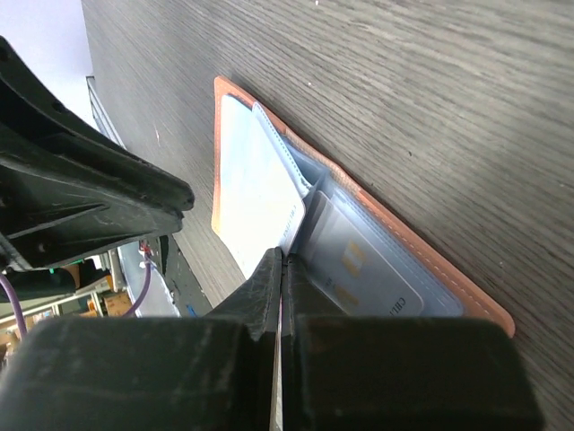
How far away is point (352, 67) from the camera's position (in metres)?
0.11

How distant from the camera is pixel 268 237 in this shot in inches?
6.42

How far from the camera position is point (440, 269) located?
3.92 inches

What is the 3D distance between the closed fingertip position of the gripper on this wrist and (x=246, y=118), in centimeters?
6.6

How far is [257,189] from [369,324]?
136 millimetres

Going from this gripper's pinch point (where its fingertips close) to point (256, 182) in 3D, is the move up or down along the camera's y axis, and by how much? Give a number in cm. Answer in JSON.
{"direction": "up", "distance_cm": 3.3}

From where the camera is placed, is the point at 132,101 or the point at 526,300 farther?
the point at 132,101

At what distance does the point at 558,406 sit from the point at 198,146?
0.22m

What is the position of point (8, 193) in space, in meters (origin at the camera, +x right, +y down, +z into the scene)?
(-0.132, -0.010, 0.163)

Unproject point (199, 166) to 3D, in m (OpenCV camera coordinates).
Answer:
(-0.062, -0.034, 0.247)

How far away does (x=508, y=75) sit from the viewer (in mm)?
75

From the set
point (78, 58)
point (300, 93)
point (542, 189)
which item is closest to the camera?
point (542, 189)

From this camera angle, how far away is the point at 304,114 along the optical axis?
136 millimetres

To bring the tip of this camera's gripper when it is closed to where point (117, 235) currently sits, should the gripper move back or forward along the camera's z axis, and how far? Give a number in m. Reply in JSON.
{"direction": "forward", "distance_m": 0.035}

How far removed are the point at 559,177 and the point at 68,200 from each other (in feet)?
0.62

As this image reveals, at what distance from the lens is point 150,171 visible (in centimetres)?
18.4

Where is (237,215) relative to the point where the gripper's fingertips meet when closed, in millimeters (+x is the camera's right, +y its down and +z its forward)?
(-26, -18, 49)

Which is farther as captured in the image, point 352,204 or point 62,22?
point 62,22

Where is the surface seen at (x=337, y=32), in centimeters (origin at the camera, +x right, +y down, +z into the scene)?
(1.6, -5.8, 11.2)

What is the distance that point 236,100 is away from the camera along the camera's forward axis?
0.17 m

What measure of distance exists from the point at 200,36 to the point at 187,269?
21.8 centimetres

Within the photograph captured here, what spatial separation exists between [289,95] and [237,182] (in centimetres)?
6.3

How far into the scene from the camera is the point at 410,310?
0.11 meters

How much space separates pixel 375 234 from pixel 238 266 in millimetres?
135

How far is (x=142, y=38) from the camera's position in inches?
11.22

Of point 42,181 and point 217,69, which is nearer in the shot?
point 42,181

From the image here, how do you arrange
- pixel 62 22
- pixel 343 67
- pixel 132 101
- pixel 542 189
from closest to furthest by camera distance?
1. pixel 542 189
2. pixel 343 67
3. pixel 132 101
4. pixel 62 22
